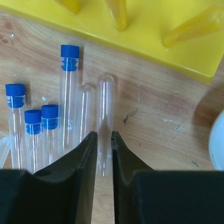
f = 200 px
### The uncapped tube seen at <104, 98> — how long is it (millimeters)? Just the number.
82

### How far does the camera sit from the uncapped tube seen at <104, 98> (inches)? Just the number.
5.8

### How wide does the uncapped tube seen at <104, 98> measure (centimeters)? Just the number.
1.3

